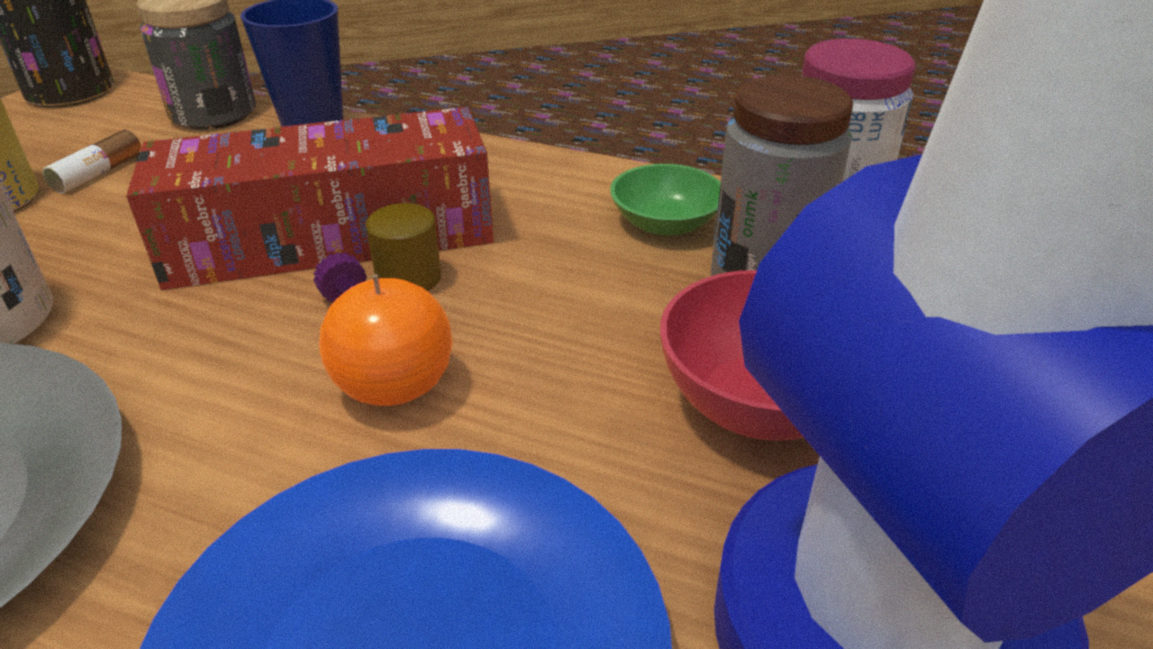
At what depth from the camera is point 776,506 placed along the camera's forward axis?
0.337 metres

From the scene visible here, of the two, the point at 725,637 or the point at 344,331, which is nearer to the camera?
the point at 725,637

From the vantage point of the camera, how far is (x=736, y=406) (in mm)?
374

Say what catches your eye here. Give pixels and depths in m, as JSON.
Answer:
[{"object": "bolt", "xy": [338, 275], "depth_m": 0.493}, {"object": "cup", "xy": [298, 58], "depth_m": 0.645}]

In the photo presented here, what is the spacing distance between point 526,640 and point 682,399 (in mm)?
159

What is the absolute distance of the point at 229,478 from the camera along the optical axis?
0.396 meters

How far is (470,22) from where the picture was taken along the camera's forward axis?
341.6cm

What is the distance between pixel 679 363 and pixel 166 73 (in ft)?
1.674

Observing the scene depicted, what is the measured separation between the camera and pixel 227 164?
19.87 inches

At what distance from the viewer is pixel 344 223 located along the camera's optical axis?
52.2 cm

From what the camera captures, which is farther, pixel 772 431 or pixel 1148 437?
pixel 772 431

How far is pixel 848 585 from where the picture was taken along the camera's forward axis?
0.898 ft

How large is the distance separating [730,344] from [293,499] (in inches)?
9.26

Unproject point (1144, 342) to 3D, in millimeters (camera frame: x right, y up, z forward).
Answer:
(127, -4, 188)

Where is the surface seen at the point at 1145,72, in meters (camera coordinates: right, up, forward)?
(0.112, 0.049, 0.166)

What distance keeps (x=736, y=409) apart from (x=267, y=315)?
283 millimetres

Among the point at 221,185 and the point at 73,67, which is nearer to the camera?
the point at 221,185

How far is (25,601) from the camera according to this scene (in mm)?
343
